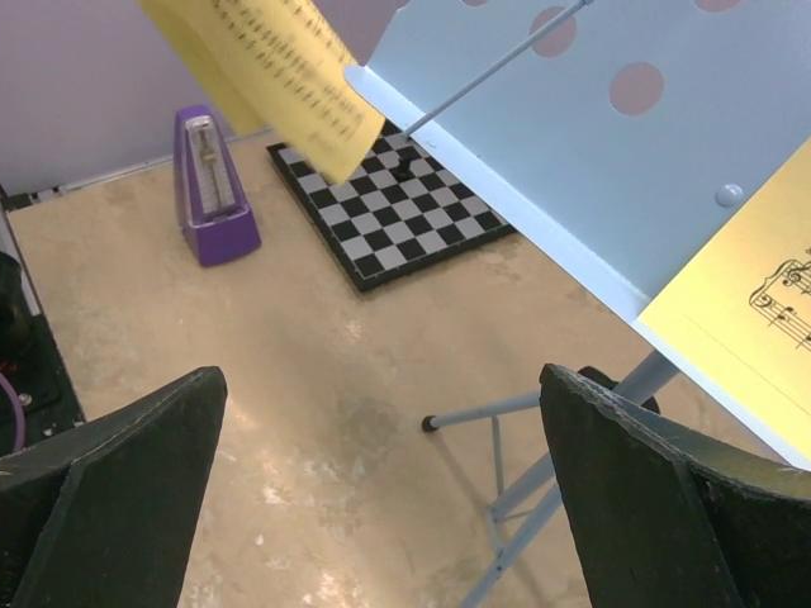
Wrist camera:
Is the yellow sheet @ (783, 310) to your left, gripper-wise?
no
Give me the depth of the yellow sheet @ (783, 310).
Roughly 192 mm from the viewpoint.
